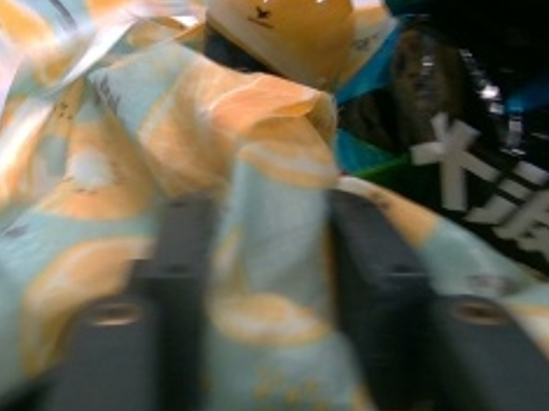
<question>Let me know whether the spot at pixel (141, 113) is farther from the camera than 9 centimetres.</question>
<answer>Yes</answer>
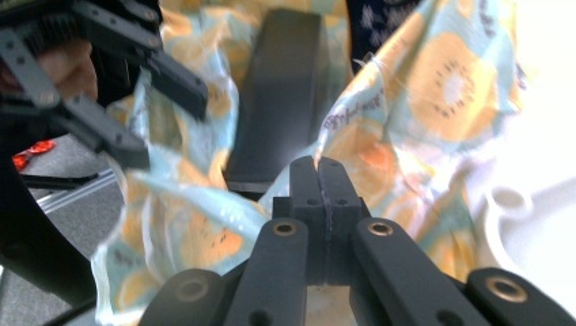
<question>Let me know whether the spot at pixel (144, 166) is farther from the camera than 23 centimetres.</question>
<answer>No</answer>
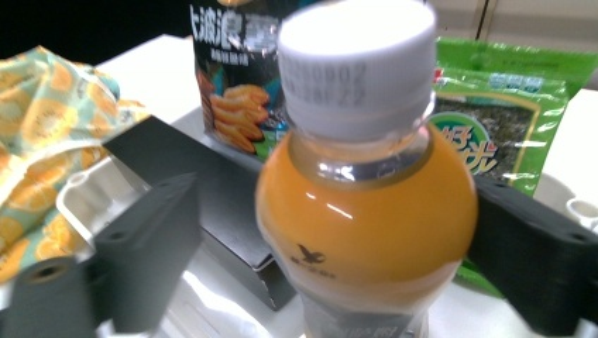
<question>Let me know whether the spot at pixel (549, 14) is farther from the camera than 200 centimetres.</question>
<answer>No</answer>
